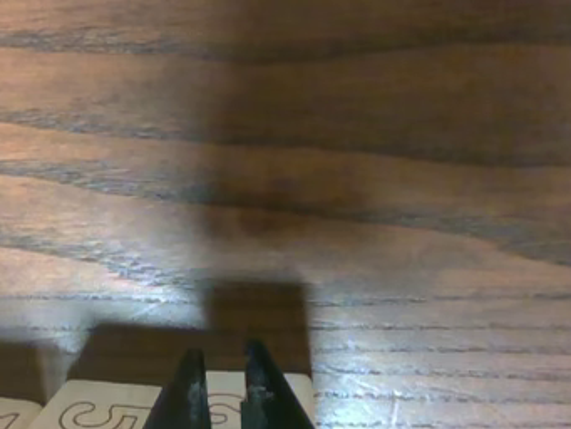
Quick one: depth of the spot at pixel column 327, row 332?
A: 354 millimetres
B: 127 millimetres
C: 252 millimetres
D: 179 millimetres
B
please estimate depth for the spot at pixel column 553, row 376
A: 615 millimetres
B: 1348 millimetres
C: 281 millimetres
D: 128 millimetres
D
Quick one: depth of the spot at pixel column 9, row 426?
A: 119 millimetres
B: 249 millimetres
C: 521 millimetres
A
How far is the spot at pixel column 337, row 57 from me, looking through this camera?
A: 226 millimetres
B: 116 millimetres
B
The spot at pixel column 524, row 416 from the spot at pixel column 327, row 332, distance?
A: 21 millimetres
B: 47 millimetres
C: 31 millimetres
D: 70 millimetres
B
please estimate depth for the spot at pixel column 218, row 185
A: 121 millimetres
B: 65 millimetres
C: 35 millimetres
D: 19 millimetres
A
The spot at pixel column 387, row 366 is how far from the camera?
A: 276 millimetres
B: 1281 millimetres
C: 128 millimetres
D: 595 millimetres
C
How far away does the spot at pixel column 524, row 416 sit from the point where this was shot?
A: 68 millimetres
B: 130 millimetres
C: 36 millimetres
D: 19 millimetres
B
